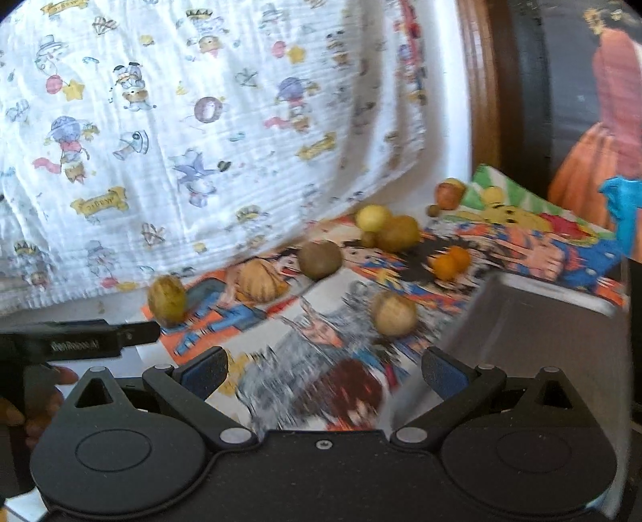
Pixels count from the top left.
what is distance of the spot at pixel <472, 305> to the camera
Measure in millimetres. Just the number. Answer: 300
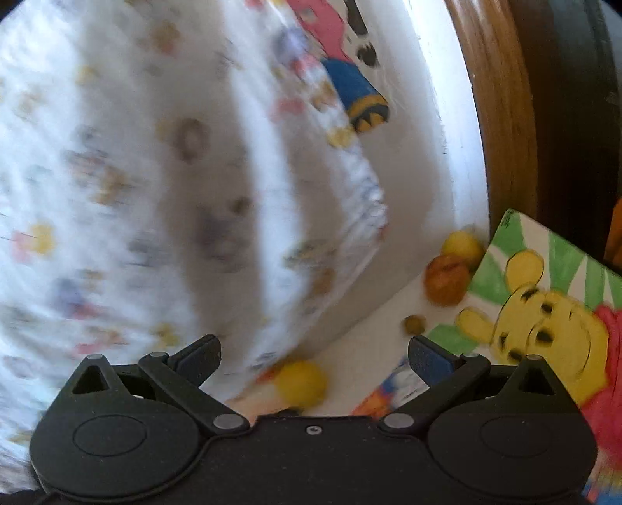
what is distance of the spot at pixel <419, 401> to the camera
Measure in millimetres. Just the number. Answer: 63
